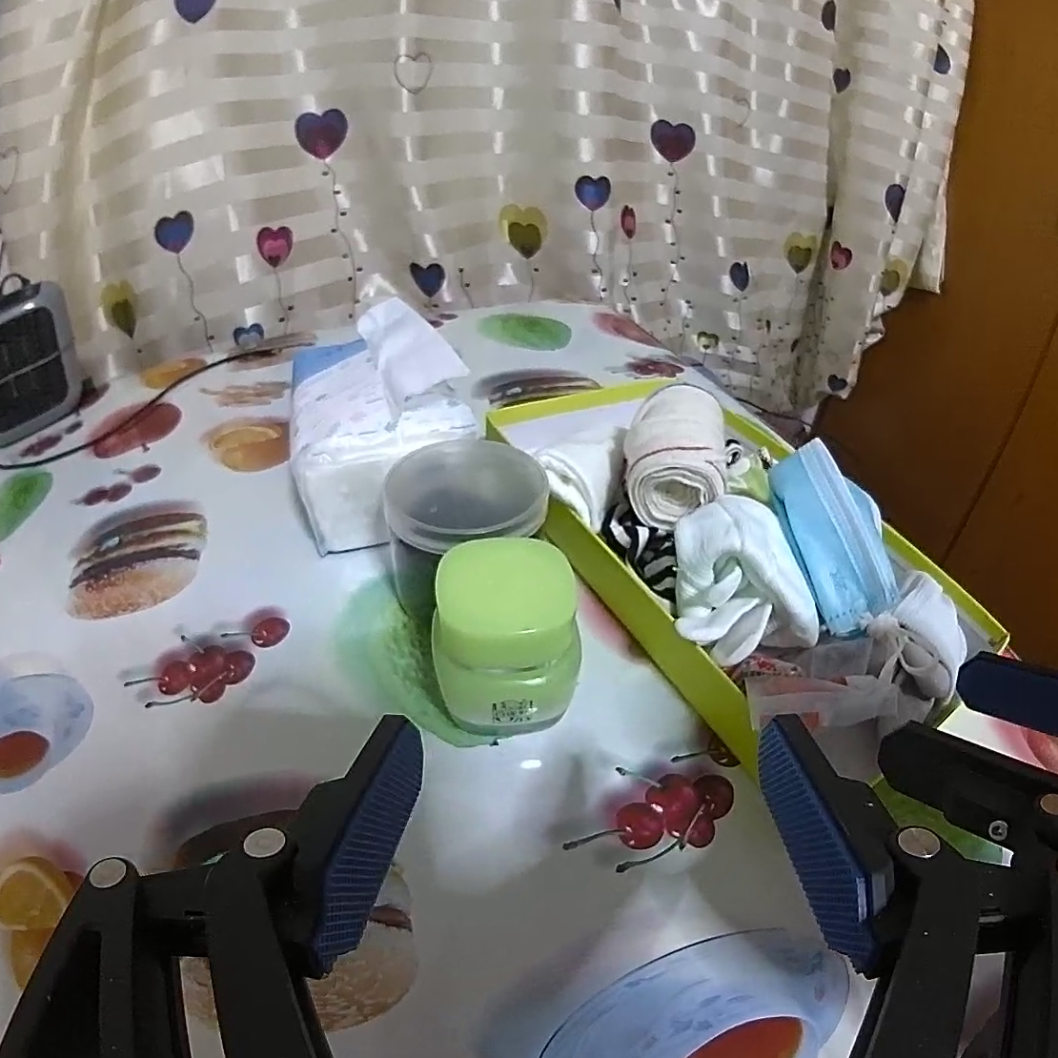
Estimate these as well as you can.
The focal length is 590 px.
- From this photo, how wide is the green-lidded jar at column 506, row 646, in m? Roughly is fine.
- 0.05 m
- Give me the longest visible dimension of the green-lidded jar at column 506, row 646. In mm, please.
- 72 mm
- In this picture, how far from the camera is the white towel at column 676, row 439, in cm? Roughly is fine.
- 25 cm
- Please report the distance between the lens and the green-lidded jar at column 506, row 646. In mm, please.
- 185 mm
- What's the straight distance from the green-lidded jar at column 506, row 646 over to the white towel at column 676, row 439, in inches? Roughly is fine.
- 5 in
